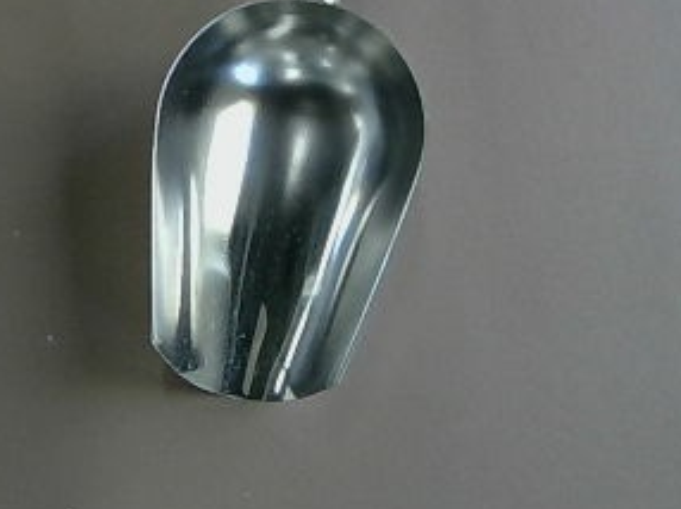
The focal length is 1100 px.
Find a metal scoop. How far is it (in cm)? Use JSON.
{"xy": [291, 124], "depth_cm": 40.8}
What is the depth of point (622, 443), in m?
0.40
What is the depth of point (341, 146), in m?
0.40
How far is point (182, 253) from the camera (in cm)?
39.6
